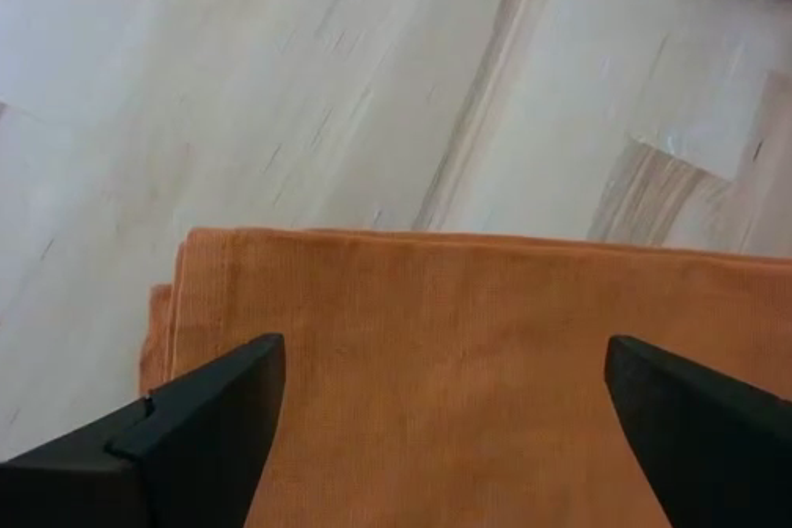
Would you say the brown-orange cloth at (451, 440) is less than 10 cm from the gripper's fingertips? (yes/no)
Yes

